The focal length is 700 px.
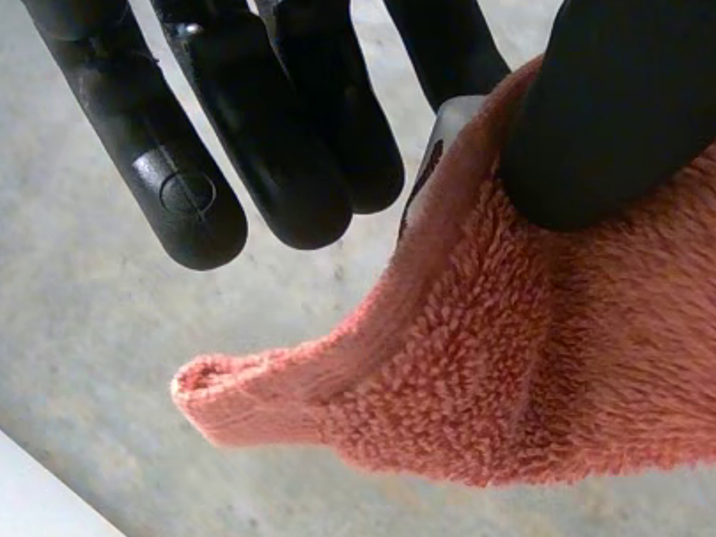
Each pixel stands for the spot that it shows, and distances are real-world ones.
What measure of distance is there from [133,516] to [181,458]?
0.090 metres

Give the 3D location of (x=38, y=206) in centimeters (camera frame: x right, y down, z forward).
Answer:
(-46.2, -9.0, 102.1)

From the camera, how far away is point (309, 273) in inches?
33.46

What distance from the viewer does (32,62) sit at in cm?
110.2

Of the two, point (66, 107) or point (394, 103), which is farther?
point (66, 107)

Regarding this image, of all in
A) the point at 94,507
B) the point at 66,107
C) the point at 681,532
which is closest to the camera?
the point at 681,532

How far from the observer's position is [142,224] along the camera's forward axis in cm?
95.1

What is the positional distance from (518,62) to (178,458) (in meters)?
0.627

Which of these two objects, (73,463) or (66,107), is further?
(66,107)

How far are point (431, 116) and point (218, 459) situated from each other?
0.485 metres

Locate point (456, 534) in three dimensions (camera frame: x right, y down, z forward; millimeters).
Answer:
(102, 276, 721)

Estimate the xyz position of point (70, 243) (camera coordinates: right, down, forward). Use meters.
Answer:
(-0.401, -0.035, 0.984)

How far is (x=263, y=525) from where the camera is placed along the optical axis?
0.792 metres

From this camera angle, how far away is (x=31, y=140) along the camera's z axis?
1060 millimetres

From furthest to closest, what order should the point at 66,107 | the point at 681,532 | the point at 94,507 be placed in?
the point at 66,107 > the point at 94,507 > the point at 681,532

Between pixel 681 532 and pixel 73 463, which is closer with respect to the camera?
pixel 681 532

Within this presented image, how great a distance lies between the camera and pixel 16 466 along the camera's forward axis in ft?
2.886

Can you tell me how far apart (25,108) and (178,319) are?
46.0 cm

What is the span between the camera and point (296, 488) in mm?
789

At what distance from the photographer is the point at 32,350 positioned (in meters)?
0.959

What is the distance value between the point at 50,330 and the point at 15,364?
0.068 metres

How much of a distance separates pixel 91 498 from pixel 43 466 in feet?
0.286

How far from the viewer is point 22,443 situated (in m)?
0.927
